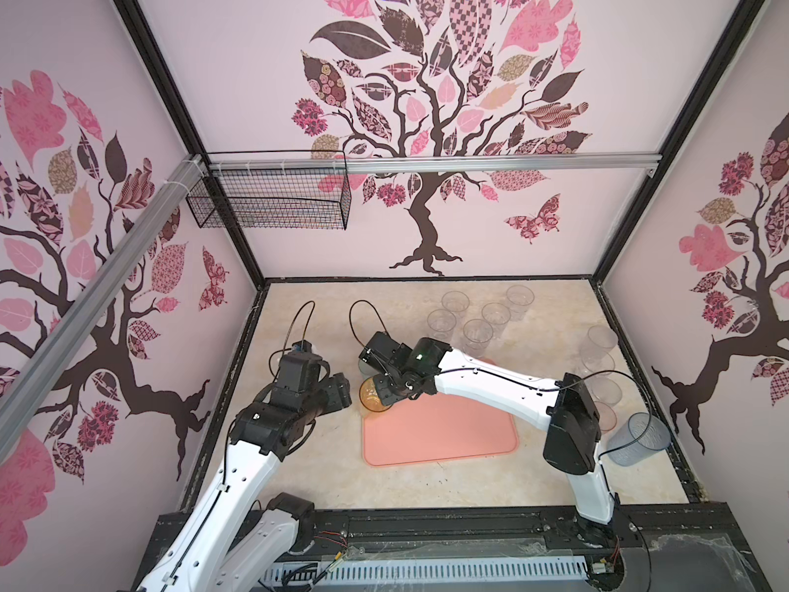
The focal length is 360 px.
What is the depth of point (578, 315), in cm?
113.9
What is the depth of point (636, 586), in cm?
71.2
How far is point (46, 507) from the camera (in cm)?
54.8
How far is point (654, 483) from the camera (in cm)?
82.4
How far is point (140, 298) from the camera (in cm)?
73.8
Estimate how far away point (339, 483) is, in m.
0.83
